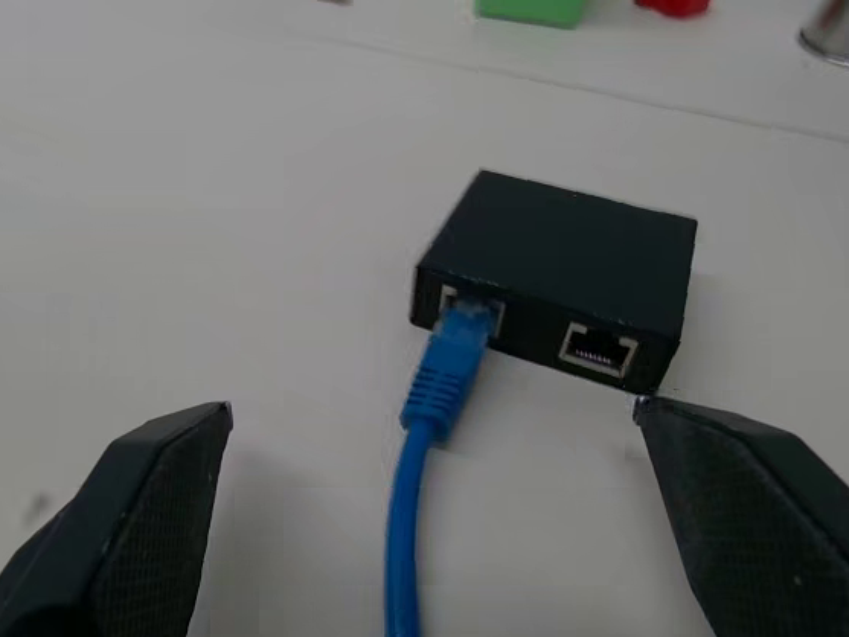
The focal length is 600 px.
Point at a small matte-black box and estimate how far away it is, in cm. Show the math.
Pixel: (583, 273)
Edge pixels: (428, 251), (683, 310)
Size in the image = sqrt((683 - 428)**2 + (310 - 251)**2) = 262 px
Real size ~ 5.6 cm
Depth = focal length * real size / size in the image = 600 * 5.6 / 262 = 12.8 cm
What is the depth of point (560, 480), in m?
0.12
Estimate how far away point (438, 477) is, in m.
0.12
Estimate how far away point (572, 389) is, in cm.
13.4
